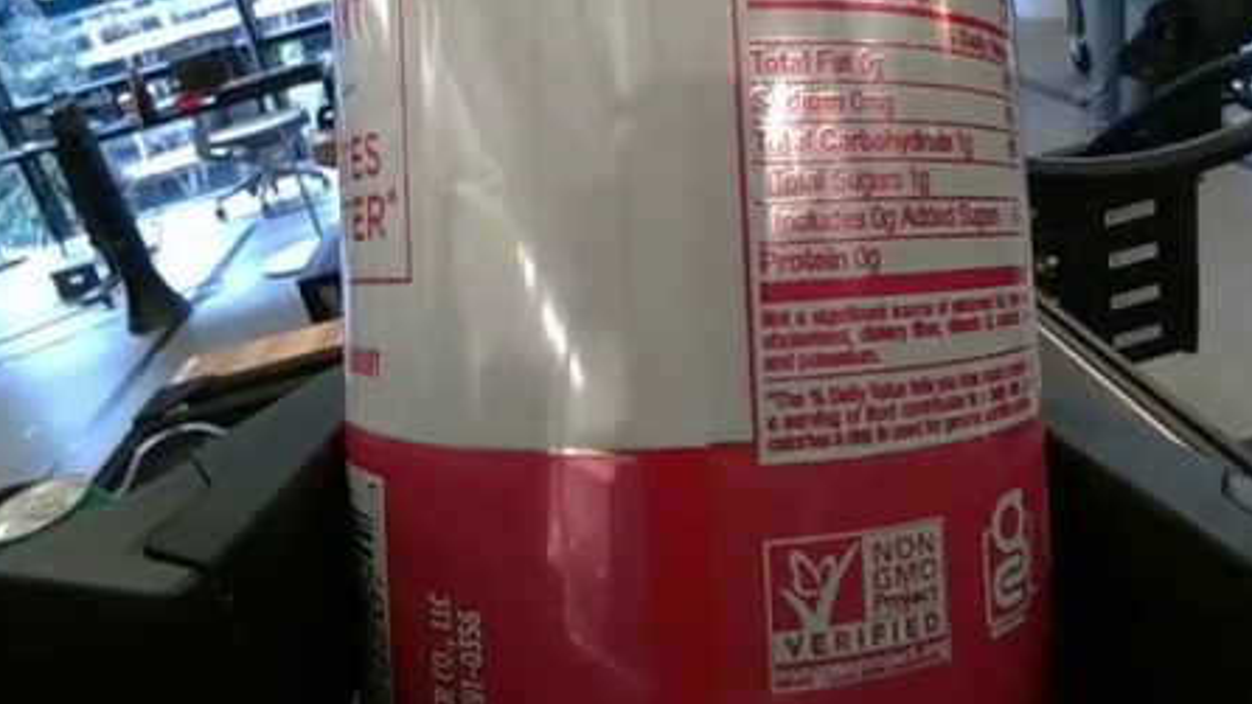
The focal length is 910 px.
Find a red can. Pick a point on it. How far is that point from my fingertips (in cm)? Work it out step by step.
Where the fingertips would meet: pixel (685, 397), depth ≈ 11.0 cm
Red can: pixel (694, 287), depth ≈ 6.7 cm
Forward = object depth - fingertip depth = 6.7 - 11.0 = -4.3 cm
Right of the fingertips ≈ -0.3 cm
Down from the fingertips ≈ -1.5 cm
Total distance = √(forward² + right² + down²) = √((-4.3)² + (-0.3)² + (-1.5)²) = 4.6 cm
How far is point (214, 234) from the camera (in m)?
4.722
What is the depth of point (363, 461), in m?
0.079
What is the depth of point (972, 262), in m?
0.074
